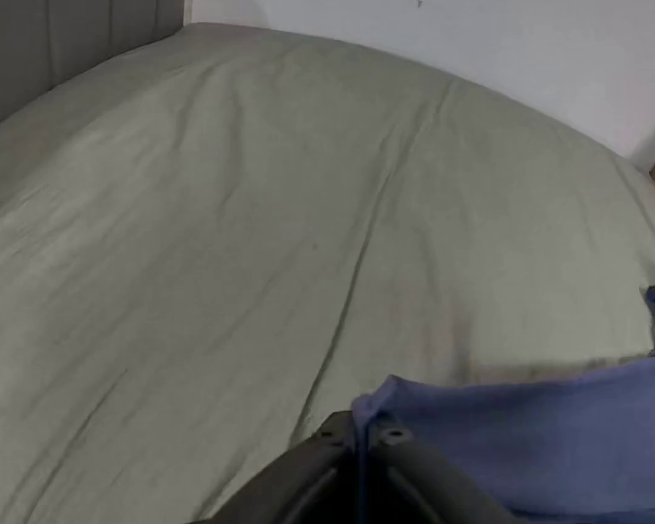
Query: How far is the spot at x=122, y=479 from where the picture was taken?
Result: 13.8 centimeters
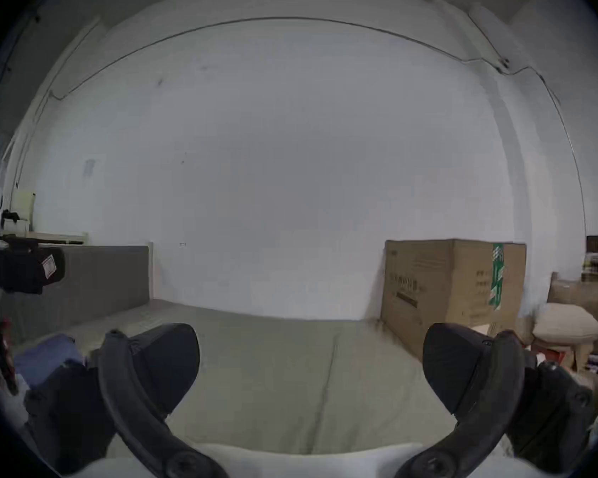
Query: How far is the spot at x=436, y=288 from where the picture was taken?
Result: 62.2 centimeters
